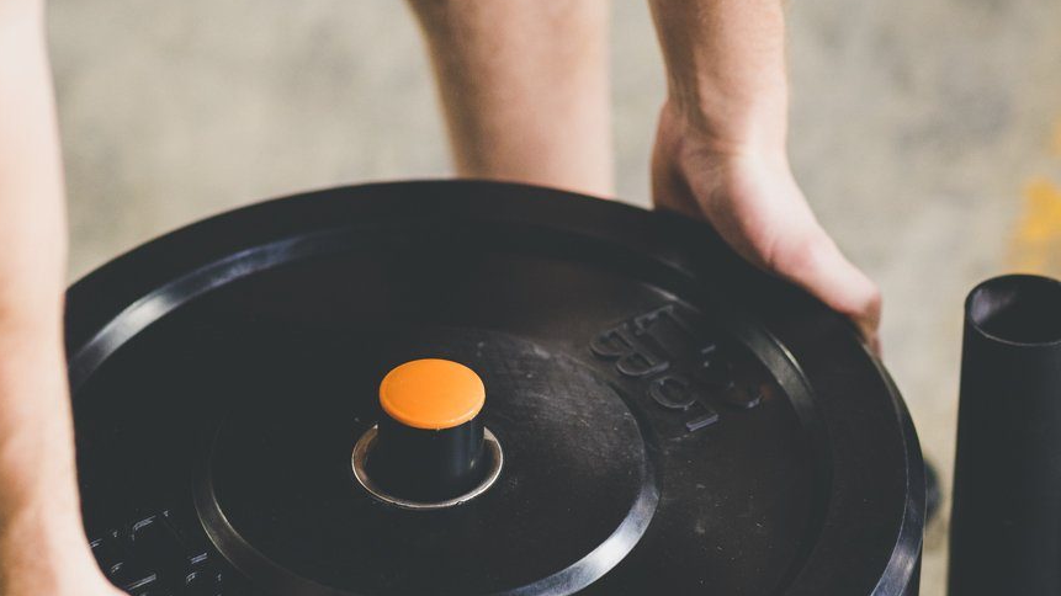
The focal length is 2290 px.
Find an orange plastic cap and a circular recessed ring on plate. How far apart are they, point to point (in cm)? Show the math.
Orange plastic cap: at (431, 393), depth ≈ 102.0 cm
Circular recessed ring on plate: at (402, 501), depth ≈ 104.8 cm
Gap in the image plane ≈ 5.0 cm
Depth gap = 104.8 - 102.0 = 2.8 cm
Straight-line distance = √(gap in the image plane² + depth gap²) = √(5.0² + 2.8²) = 5.7 cm
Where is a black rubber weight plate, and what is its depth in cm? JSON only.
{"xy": [535, 590], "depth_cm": 100.3}
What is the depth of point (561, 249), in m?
1.21
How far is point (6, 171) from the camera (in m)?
0.85
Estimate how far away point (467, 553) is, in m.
1.02
